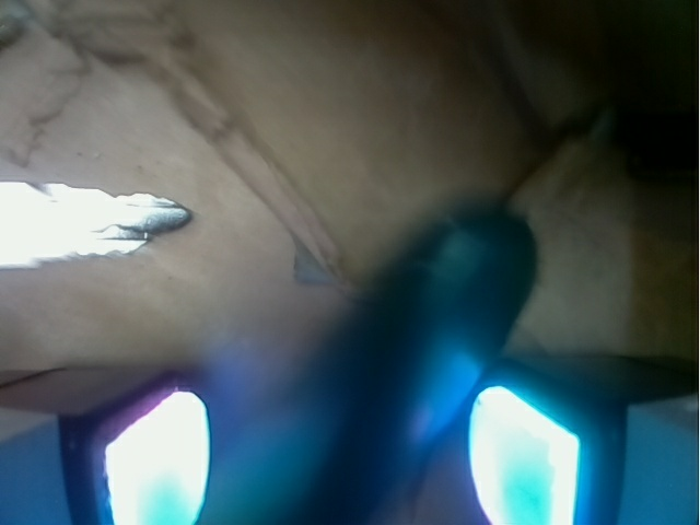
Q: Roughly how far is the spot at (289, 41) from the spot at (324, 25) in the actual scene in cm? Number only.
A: 1.0
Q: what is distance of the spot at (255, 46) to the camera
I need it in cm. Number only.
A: 8.6
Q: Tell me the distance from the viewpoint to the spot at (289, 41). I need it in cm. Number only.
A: 8.7
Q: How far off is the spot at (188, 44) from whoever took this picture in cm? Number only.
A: 8.4
